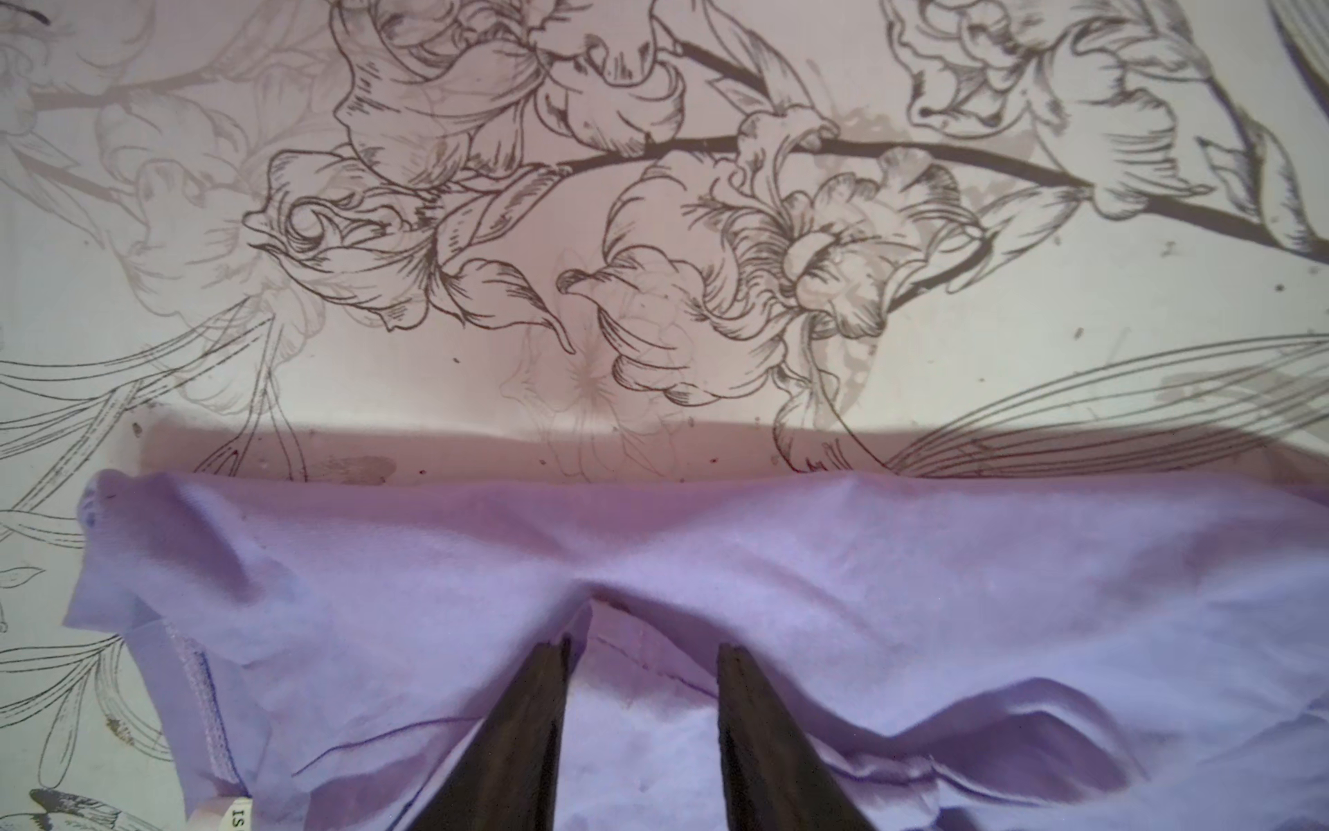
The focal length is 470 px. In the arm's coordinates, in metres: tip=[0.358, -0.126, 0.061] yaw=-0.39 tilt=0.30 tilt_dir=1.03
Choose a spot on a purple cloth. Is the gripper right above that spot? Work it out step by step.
Purple cloth: pixel (1035, 653)
Going straight down, the gripper lands at: (638, 579)
Error right in the image ≈ 0.113 m
Error up in the image ≈ -0.022 m
Image right, in the arm's axes = (cos(yaw), sin(yaw)) = (cos(-0.39), sin(-0.39)) = (0.925, -0.380)
Image up, in the arm's axes = (-sin(yaw), cos(yaw)) = (0.380, 0.925)
Move = error right × image right + error up × image up = 0.113 × (0.925, -0.380) + (-0.022) × (0.380, 0.925) = (0.096, -0.063) m
New position = tip + move = (0.358, -0.126) + (0.096, -0.063) = (0.454, -0.189) m
Length of the move = √(0.096² + (-0.063)²) = 0.115 m
Lined up (within 0.02 m)? 0.115 ≥ 0.02, so no
